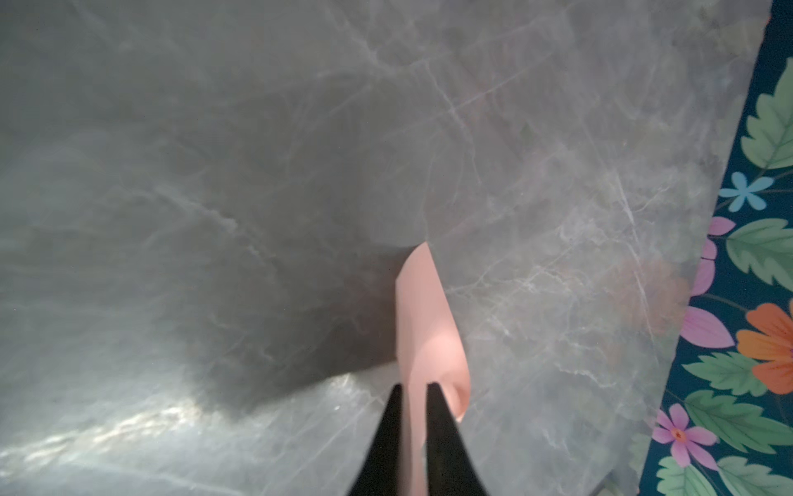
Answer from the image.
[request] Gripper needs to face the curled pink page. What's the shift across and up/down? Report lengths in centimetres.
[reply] Right: 0.3 cm / up: 1.8 cm.
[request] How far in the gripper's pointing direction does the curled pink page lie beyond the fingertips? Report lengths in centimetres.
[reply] 2.0 cm.
